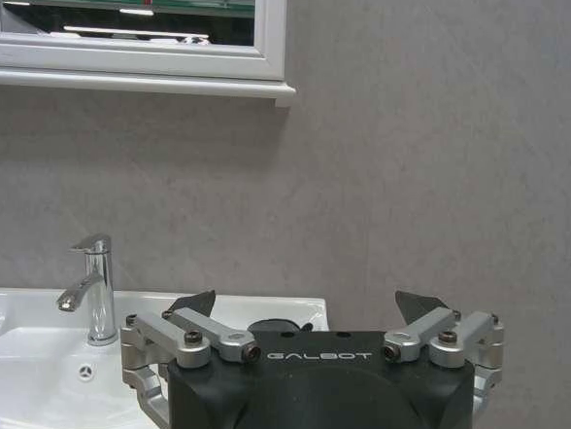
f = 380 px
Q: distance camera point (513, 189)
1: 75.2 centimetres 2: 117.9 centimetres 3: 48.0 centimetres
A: 1
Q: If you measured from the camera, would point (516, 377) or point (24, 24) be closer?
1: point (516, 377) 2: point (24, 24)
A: 2
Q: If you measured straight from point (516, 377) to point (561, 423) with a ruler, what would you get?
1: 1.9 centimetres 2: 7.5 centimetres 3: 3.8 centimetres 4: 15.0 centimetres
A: 4
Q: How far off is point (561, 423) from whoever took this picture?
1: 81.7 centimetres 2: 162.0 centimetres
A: 1
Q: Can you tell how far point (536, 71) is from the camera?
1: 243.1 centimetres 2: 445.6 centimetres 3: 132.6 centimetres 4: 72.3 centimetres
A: 4
